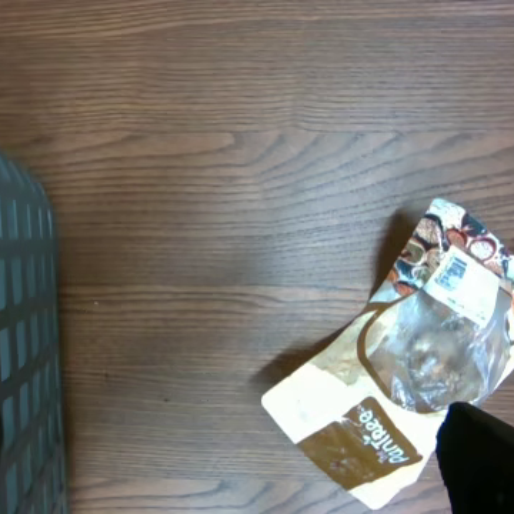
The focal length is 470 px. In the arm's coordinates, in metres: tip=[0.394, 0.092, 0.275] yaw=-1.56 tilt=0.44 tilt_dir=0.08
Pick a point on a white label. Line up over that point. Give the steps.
White label: pixel (461, 286)
Going straight down, the gripper lands at: (224, 295)
Gap right in the image: about 0.165 m
Gap up in the image: about 0.013 m
Image right, in the arm's axes = (cos(yaw), sin(yaw)) = (cos(-1.56), sin(-1.56)) = (0.011, -1.000)
Image up, in the arm's axes = (-sin(yaw), cos(yaw)) = (1.000, 0.011)
Move = gap right * image right + gap up * image up = 0.165 * (0.011, -1.000) + 0.013 * (1.000, 0.011) = (0.015, -0.165) m
New position = tip + move = (0.394, 0.092) + (0.015, -0.165) = (0.409, -0.073) m
Length of the move = sqrt(0.015^2 + (-0.165)^2) = 0.166 m
Lined up already (within 0.02 m)? 0.166 >= 0.02, so no
